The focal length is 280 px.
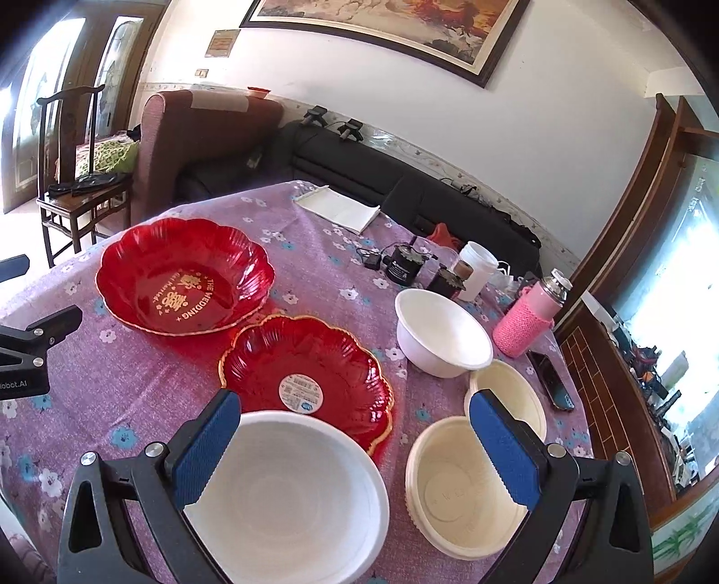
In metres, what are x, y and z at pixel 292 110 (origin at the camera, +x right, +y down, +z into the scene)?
(-0.437, -1.396, 1.518)

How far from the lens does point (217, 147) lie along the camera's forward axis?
47.26 inches

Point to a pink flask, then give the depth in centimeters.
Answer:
[528, 319], 42.8 centimeters

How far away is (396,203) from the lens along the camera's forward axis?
4.663ft

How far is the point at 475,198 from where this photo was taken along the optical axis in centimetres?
149.0

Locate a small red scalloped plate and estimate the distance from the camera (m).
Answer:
[310,378], 0.276 m

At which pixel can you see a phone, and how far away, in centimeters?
[553,380], 45.5 centimeters

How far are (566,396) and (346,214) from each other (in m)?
0.65

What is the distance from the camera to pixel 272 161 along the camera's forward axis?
1.44m

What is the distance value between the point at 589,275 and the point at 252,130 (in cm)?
227.7

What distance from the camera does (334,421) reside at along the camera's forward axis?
0.812 feet

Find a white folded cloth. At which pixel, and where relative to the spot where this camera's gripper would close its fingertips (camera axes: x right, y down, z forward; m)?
(339, 206), offset (-0.039, -0.298, 0.533)

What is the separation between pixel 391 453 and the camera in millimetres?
227

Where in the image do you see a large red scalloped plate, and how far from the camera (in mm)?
(184, 276), 296 mm

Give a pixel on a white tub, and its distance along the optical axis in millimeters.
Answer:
(479, 269), 514 millimeters

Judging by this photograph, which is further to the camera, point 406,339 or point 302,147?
point 302,147

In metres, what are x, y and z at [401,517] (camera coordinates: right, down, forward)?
(0.042, 0.185, 0.194)

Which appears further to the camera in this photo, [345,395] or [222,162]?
[222,162]

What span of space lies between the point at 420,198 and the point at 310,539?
1555 millimetres

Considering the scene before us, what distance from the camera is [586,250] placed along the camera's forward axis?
142.2cm

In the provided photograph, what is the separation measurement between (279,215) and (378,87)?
1.49m

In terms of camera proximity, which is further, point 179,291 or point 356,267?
point 356,267

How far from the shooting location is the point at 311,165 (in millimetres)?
1447
